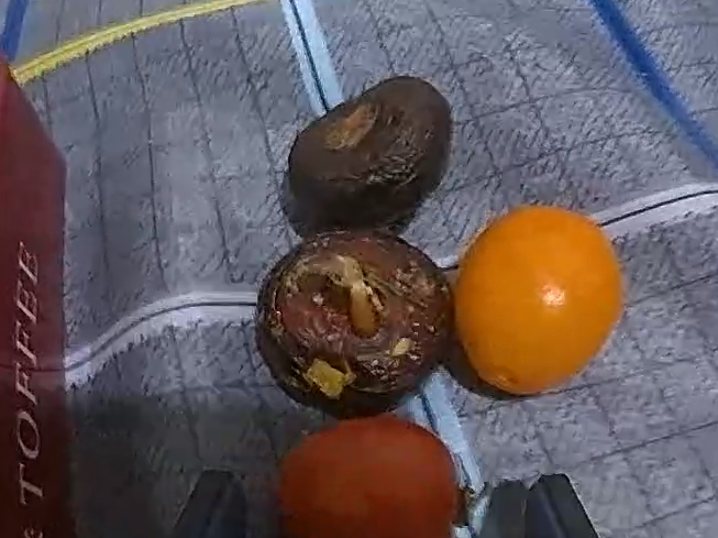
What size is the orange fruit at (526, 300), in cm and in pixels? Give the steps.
Real span ~ 3.5 cm
Edge pixels: (456, 330), (618, 263)
Span in pixels = sqrt((618 - 456)**2 + (330 - 263)**2) = 175 px
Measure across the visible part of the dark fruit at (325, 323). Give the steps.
Real span ~ 3.9 cm
Edge pixels: (257, 323), (451, 323)
Span in pixels = 451 - 257 = 194 px
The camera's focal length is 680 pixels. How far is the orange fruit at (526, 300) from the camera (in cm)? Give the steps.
Depth = focal length * real span / span in pixels = 680 * 3.5 / 175 = 13.6 cm
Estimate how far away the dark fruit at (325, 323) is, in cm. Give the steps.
Depth = focal length * real span / span in pixels = 680 * 3.9 / 194 = 13.7 cm
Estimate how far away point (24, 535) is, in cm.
10.8
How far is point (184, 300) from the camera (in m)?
0.152
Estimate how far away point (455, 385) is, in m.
0.145
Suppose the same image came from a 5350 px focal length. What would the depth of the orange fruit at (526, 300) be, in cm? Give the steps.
Depth = focal length * real span / span in pixels = 5350 * 3.5 / 175 = 107.0 cm
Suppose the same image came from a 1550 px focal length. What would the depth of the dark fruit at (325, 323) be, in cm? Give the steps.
Depth = focal length * real span / span in pixels = 1550 * 3.9 / 194 = 31.2 cm
